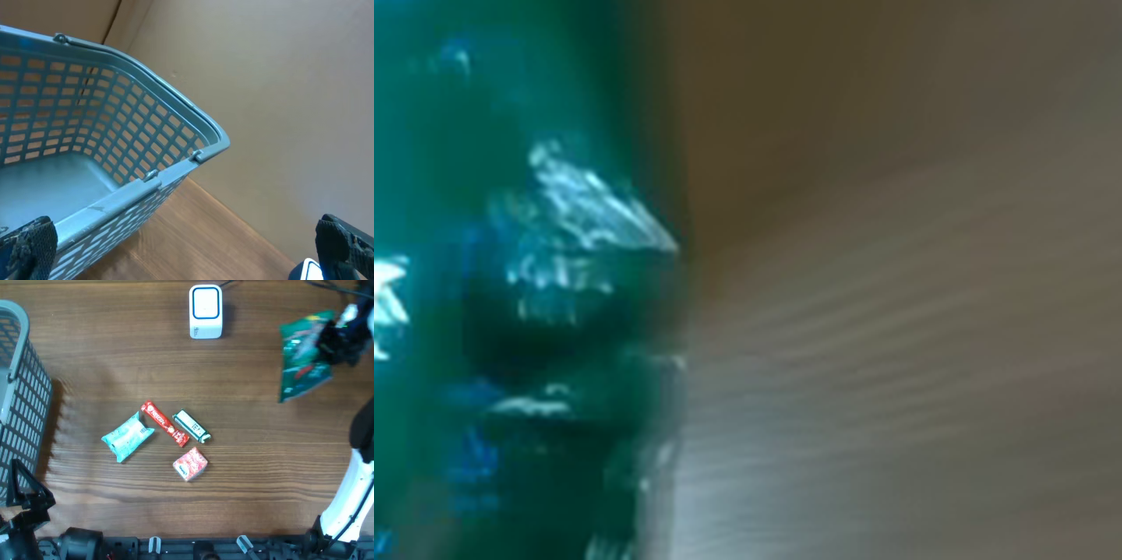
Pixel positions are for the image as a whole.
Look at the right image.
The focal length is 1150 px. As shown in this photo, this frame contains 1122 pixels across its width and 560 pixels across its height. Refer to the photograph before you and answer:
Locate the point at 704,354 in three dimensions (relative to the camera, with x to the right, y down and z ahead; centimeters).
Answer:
(-0.8, 1.3, 20.1)

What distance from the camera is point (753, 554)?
0.730ft

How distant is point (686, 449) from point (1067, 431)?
0.064 metres

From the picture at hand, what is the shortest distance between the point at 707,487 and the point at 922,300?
5.4 cm

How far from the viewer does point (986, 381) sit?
0.200 m

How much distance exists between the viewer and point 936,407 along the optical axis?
0.666ft

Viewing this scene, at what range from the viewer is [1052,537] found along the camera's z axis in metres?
0.214

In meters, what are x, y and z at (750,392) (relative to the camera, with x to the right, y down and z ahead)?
(0.000, 0.020, 0.205)

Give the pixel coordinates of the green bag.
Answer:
(397, 210)

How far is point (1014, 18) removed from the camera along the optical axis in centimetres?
17.1

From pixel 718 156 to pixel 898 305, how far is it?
38 millimetres

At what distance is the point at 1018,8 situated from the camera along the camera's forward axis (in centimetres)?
17.1

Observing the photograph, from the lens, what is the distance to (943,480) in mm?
210

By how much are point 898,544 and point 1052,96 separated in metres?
0.087

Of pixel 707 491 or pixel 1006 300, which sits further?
pixel 707 491

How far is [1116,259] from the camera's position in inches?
7.40
